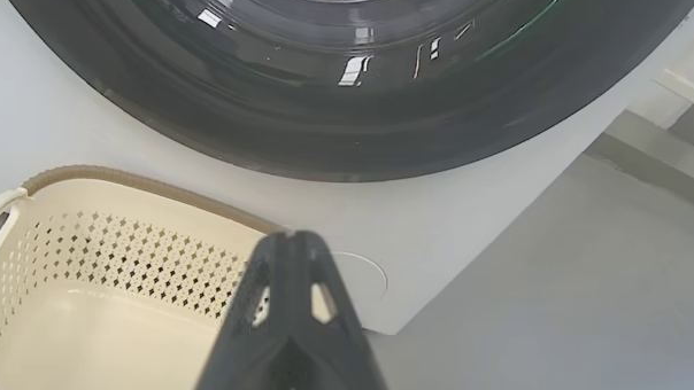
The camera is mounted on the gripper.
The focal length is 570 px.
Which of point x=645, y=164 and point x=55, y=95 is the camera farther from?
point x=645, y=164
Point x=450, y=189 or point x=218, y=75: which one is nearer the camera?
point x=218, y=75
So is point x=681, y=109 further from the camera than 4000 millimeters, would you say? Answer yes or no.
no
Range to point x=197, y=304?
580 millimeters
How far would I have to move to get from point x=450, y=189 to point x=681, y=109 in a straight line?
1424 millimeters
